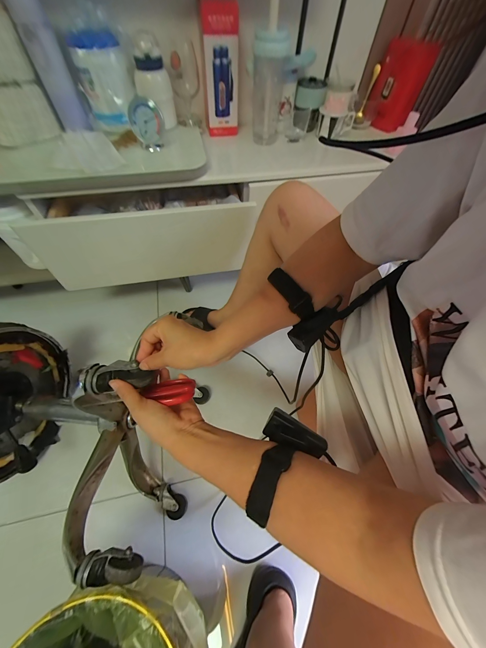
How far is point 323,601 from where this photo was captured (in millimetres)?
239

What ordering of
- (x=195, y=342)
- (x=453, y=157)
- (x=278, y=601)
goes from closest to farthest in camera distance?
1. (x=453, y=157)
2. (x=195, y=342)
3. (x=278, y=601)

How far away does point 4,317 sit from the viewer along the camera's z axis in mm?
726

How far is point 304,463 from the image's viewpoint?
226 millimetres

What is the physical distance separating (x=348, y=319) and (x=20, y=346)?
673 millimetres

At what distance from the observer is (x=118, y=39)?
508 millimetres

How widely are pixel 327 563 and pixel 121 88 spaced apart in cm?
87.1

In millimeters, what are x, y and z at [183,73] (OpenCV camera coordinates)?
(-166, -701, 675)

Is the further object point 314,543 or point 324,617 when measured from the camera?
point 324,617

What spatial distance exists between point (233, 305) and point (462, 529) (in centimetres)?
59.9

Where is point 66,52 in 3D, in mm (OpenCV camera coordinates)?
(-342, -525, 466)

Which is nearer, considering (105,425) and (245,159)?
(105,425)

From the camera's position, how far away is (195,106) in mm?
685

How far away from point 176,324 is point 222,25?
779 mm

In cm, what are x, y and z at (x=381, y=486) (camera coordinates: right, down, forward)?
(11.7, 13.8, 20.4)

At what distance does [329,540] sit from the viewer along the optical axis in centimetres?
17.4

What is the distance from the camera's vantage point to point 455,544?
0.12 meters

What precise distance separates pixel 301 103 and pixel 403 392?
84.6 centimetres

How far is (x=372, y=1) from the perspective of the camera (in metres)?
0.65

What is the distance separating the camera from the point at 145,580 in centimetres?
35.4

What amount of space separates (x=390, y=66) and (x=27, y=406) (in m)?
1.31

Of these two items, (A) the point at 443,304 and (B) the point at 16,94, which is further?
(B) the point at 16,94

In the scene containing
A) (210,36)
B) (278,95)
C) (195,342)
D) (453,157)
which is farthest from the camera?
(278,95)
